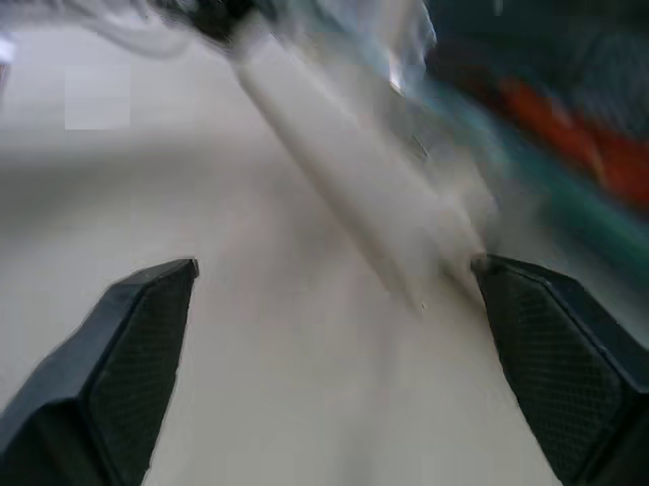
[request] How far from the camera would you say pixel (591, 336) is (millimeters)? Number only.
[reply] 62
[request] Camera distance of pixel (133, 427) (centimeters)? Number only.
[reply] 6.5
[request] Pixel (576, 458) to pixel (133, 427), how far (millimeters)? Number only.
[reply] 72
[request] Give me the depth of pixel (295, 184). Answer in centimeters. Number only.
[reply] 30.5
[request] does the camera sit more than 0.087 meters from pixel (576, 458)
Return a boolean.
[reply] False
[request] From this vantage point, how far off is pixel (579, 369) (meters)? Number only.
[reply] 0.063
